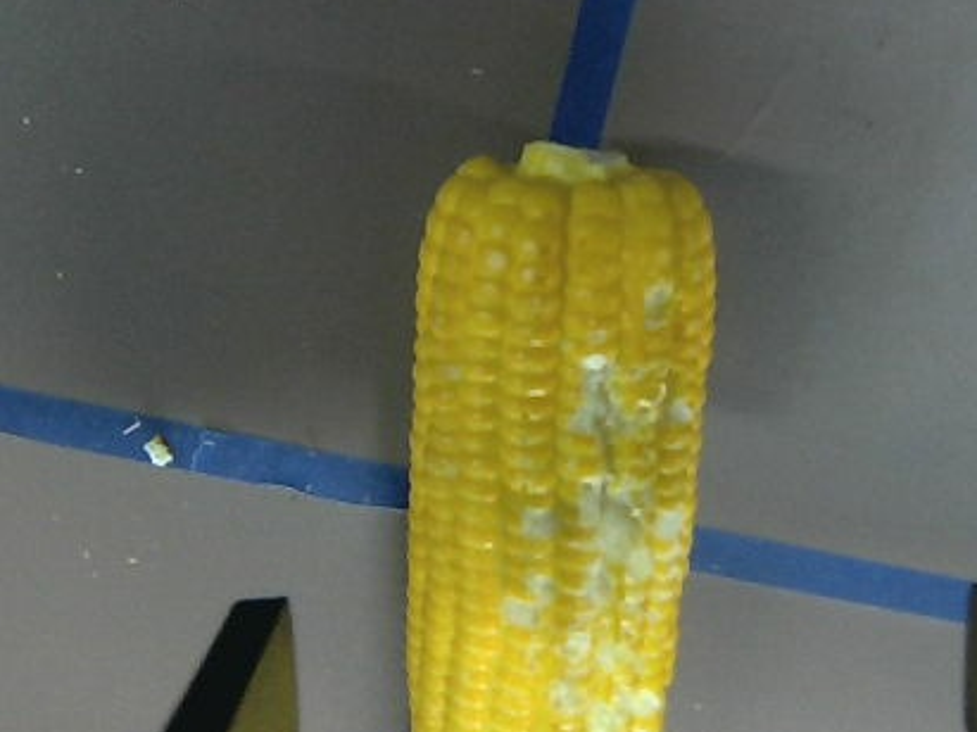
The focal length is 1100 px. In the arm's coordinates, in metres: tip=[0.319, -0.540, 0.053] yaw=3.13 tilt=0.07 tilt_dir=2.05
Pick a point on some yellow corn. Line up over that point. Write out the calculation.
Yellow corn: at (569, 455)
Where the gripper would land: (609, 549)
Offset right in the picture ≈ -0.006 m
Offset up in the picture ≈ 0.017 m
Picture right, in the arm's axes = (cos(yaw), sin(yaw)) = (cos(3.13), sin(3.13)) = (-1.000, 0.012)
Picture up, in the arm's axes = (-sin(yaw), cos(yaw)) = (-0.012, -1.000)
Move = offset right × picture right + offset up × picture up = -0.006 × (-1.000, 0.012) + 0.017 × (-0.012, -1.000) = (0.006, -0.017) m
New position = tip + move = (0.319, -0.540) + (0.006, -0.017) = (0.325, -0.557) m
Length of the move = √(0.006² + (-0.017)²) = 0.018 m
Lined up before the move (within 0.02 m)? 0.018 < 0.02, so yes
